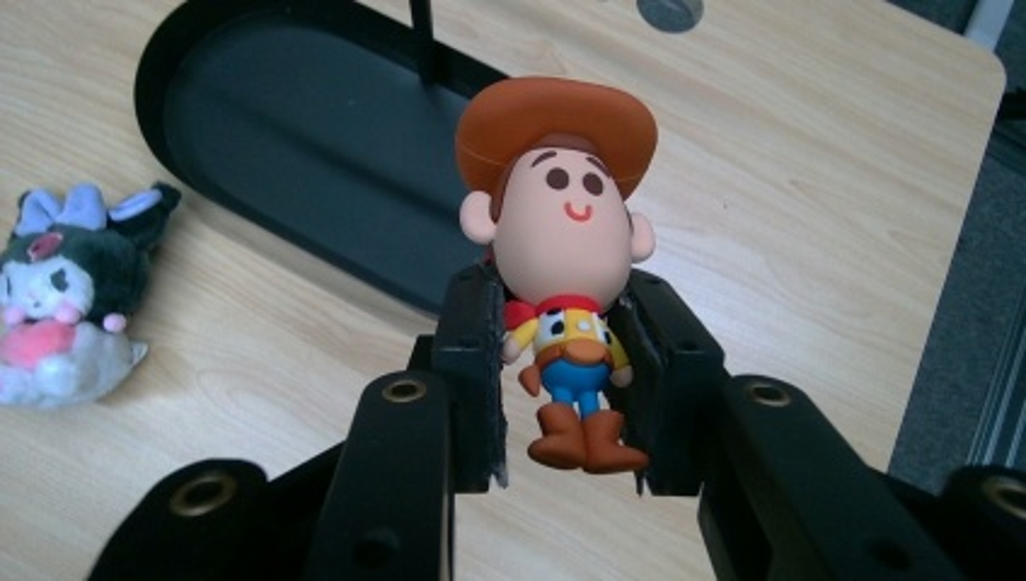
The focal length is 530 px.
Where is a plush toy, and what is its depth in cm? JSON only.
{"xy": [81, 245], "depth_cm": 26.9}
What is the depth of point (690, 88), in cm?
36.7
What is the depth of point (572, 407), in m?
0.085
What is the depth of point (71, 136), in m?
0.331
